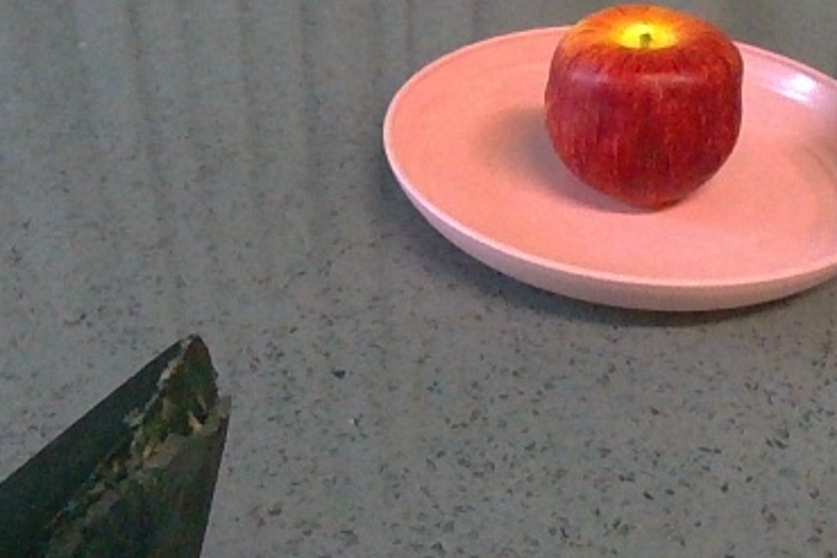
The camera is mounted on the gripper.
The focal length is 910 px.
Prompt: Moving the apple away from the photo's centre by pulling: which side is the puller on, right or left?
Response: right

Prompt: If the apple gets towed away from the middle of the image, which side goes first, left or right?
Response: right

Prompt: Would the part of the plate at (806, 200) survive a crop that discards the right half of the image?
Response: no

